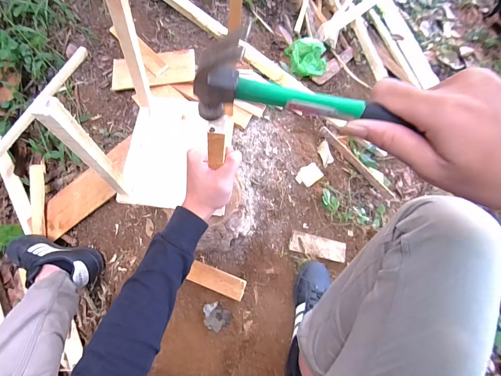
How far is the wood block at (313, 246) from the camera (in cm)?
75.6
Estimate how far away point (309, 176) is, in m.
0.800
